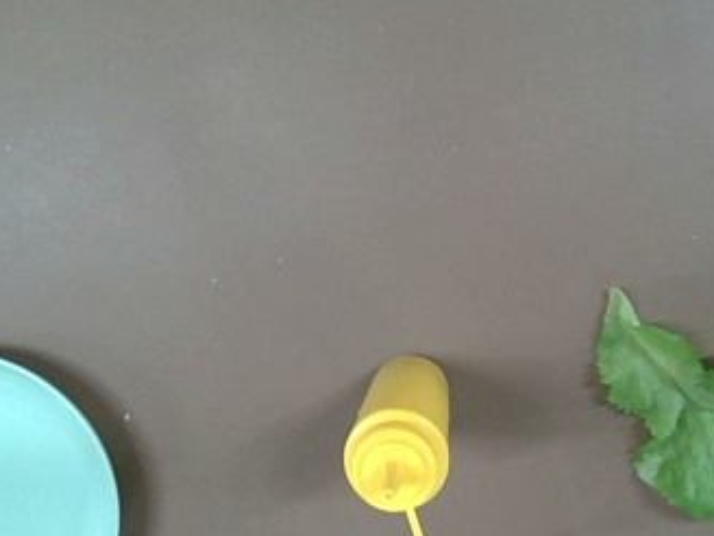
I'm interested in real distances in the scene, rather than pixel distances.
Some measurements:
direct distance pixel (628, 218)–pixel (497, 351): 109 mm.
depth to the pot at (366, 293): Not in this picture.
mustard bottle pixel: (397, 432)
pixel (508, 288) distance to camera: 501 mm.
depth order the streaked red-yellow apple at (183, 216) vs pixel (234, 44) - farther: Not in this picture.
